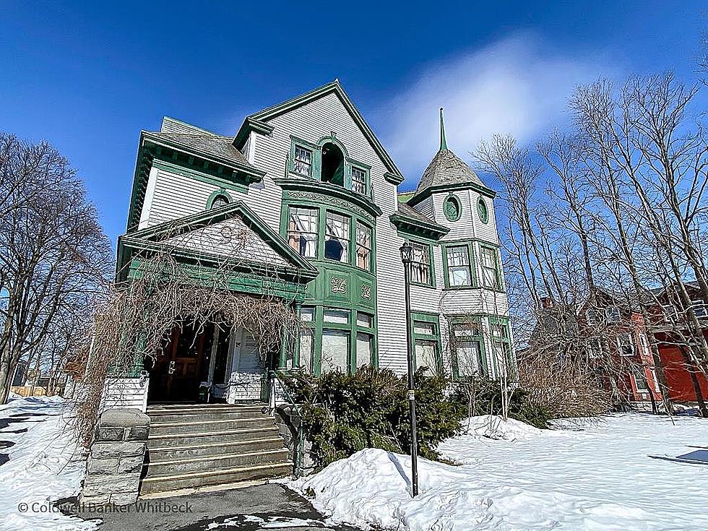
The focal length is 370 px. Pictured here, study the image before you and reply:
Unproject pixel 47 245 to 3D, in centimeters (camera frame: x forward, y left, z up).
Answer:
(2327, 1904, 121)

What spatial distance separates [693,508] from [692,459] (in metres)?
4.48

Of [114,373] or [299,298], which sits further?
[299,298]

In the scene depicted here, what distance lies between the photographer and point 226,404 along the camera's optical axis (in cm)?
950

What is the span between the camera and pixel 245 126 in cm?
1372

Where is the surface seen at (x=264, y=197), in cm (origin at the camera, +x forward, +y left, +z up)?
(1296, 309, 235)

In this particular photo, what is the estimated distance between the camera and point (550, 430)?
504 inches

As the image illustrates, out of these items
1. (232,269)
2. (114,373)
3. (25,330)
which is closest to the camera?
(114,373)

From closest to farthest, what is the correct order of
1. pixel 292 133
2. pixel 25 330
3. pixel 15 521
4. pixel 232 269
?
1. pixel 15 521
2. pixel 232 269
3. pixel 292 133
4. pixel 25 330

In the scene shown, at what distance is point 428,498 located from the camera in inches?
203

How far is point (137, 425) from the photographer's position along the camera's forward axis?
20.5 ft

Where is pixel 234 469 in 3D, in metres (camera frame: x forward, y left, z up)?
(6.75, 2.15, -3.68)

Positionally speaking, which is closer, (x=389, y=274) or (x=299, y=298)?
(x=299, y=298)

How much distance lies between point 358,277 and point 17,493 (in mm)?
9811

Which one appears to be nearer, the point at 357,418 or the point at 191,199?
the point at 357,418

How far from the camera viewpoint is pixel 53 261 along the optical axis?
77.6 ft

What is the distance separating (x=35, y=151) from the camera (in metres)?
22.9

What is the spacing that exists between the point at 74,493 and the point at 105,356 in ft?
8.02

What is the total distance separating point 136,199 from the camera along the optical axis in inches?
549

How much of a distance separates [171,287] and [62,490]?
3.81 meters

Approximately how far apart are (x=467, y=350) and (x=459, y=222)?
20.3ft

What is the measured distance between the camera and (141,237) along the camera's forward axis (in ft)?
27.9

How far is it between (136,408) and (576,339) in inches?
616
